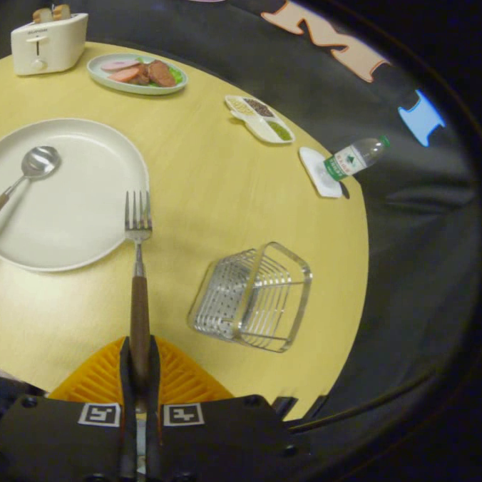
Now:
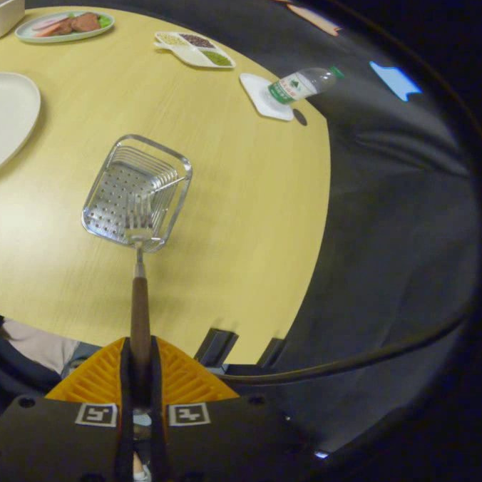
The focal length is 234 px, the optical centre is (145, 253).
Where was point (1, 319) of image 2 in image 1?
[40, 386]
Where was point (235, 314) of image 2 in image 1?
[295, 382]
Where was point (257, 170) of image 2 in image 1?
[319, 250]
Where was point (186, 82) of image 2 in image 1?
[260, 161]
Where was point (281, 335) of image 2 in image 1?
[326, 392]
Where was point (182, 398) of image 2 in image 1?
on the gripper
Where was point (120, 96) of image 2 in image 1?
[211, 174]
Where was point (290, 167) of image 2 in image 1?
[340, 243]
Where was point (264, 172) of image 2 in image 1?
[323, 251]
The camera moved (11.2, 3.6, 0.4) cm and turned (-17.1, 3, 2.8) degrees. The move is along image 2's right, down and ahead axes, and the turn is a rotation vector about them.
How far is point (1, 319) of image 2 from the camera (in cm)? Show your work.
In image 1: (40, 386)
Lens distortion: too large to triangulate
Depth by eye ≈ 48.9 cm
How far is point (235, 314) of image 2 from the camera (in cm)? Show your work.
In image 1: (295, 382)
Lens distortion: too large to triangulate
Depth by eye ≈ 36.0 cm
